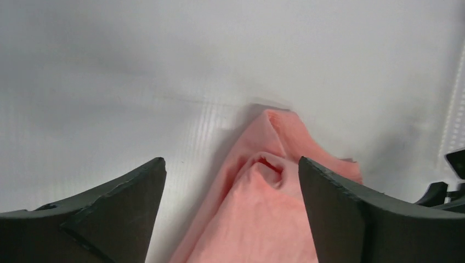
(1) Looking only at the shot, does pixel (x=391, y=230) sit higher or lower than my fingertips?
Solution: lower
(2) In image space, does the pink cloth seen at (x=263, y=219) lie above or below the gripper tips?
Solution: below
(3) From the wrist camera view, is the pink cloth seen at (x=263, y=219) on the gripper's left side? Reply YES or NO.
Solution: NO
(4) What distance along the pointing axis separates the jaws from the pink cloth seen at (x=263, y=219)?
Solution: around 0.019 metres
